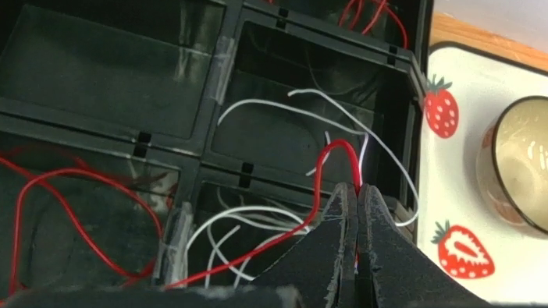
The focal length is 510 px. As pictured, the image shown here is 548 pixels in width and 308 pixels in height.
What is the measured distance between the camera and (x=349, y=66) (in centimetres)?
39.4

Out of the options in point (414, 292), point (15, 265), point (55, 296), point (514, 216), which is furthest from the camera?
point (514, 216)

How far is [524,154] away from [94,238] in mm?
376

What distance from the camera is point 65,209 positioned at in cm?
37.6

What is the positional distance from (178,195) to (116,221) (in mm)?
91

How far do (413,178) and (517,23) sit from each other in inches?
9.07

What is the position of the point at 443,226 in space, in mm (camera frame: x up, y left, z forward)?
(-65, -151, 436)

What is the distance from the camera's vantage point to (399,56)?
386 millimetres

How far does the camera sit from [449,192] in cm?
44.7

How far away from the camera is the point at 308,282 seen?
8.1 centimetres

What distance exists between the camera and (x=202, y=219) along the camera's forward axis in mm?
386

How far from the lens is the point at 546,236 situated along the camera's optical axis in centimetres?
39.1

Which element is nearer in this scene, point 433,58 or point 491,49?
point 433,58

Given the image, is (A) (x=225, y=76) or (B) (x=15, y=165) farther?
(B) (x=15, y=165)

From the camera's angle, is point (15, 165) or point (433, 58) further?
point (433, 58)

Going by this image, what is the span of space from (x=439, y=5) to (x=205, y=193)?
0.31 meters

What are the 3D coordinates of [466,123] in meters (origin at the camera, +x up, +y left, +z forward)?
(0.030, -0.189, 0.474)

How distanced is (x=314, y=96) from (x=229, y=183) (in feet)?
0.49

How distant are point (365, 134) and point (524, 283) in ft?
0.66

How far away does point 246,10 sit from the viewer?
36.8cm

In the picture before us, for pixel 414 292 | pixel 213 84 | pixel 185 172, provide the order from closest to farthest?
pixel 414 292 → pixel 185 172 → pixel 213 84

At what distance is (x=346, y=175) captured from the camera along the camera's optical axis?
431 millimetres

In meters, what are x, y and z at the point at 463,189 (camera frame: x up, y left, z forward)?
(-0.034, -0.176, 0.452)
